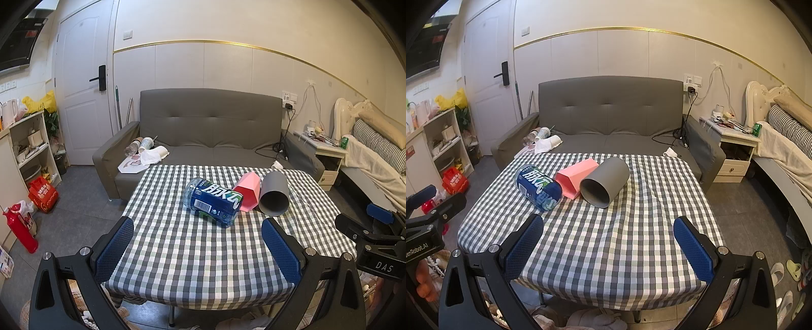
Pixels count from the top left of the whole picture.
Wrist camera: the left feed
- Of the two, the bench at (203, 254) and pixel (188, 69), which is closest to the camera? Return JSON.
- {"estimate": "bench at (203, 254)"}
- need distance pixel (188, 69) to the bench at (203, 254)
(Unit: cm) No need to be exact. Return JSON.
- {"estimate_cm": 126}
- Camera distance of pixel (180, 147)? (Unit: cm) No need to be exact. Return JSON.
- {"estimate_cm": 117}
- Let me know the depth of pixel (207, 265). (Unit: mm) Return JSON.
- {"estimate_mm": 227}
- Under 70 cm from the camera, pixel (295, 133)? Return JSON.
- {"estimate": false}
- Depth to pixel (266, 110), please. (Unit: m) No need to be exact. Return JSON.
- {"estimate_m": 1.09}
